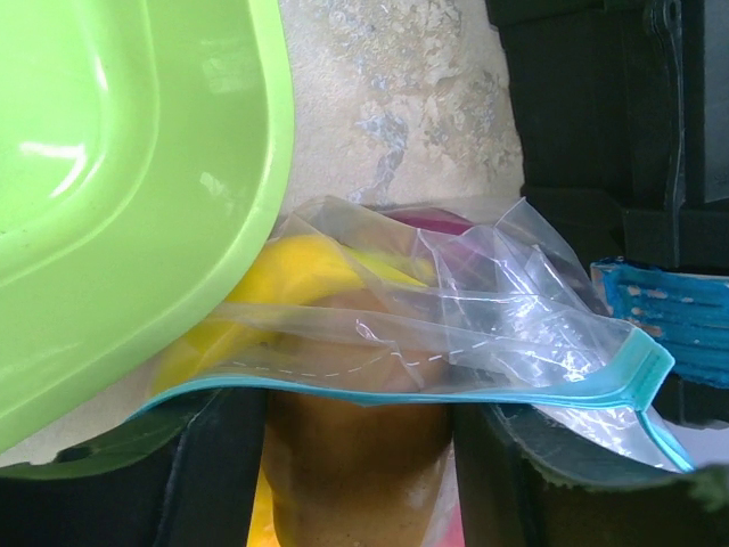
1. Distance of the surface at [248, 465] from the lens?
11.7 cm
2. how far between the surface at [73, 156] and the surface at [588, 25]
22.8 cm
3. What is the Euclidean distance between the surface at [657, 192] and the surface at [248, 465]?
21.4 cm
